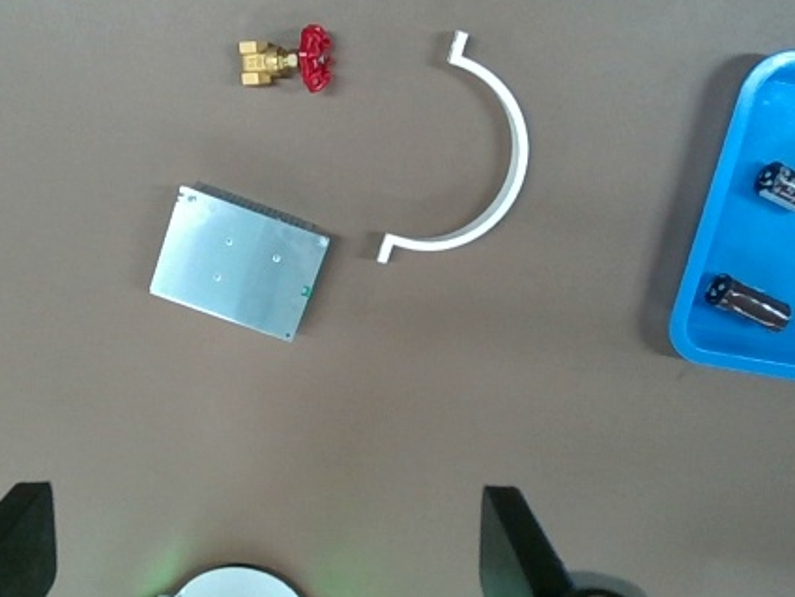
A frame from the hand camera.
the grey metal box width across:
128 mm.
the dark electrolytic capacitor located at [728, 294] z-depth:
608 mm.
